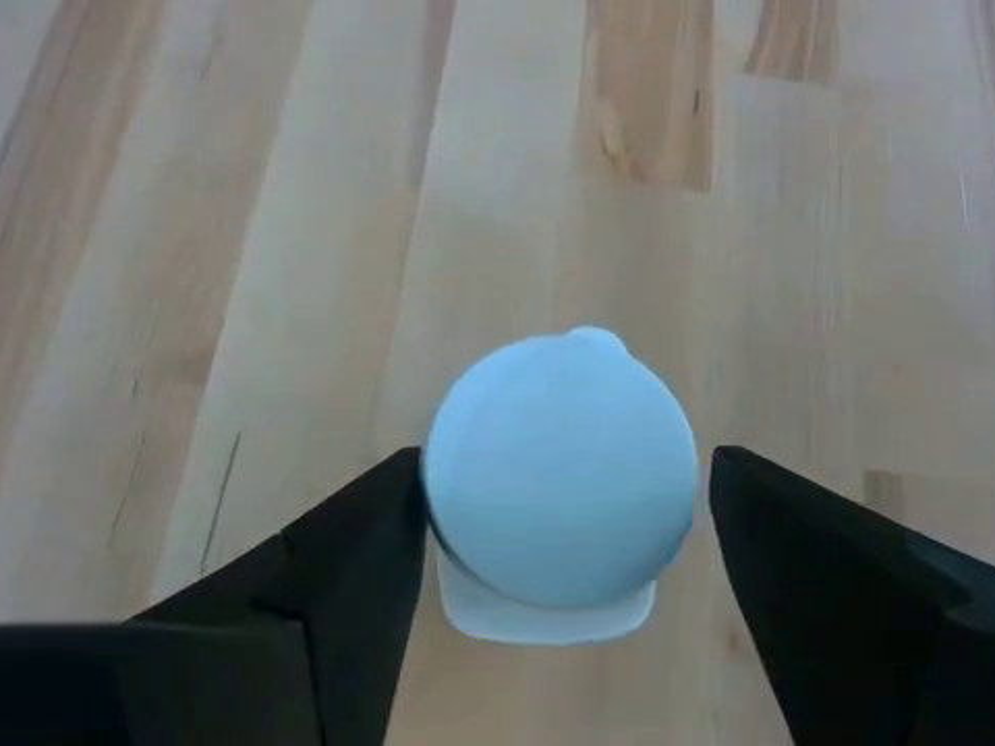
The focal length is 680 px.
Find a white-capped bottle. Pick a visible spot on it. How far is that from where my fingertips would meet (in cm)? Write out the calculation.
Where the fingertips would meet: at (586, 485), depth ≈ 10.9 cm
White-capped bottle: at (560, 475), depth ≈ 9.1 cm
Ahead = object depth - fingertip depth = 9.1 - 10.9 = -1.8 cm
Right of the fingertips ≈ -0.5 cm
Down from the fingertips ≈ -0.4 cm
Straight-line distance = √(ahead² + right² + down²) = √((-1.8)² + (-0.5)² + (-0.4)²) = 1.9 cm
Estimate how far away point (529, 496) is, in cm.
9.0
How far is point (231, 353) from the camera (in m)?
0.183
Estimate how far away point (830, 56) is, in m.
0.230
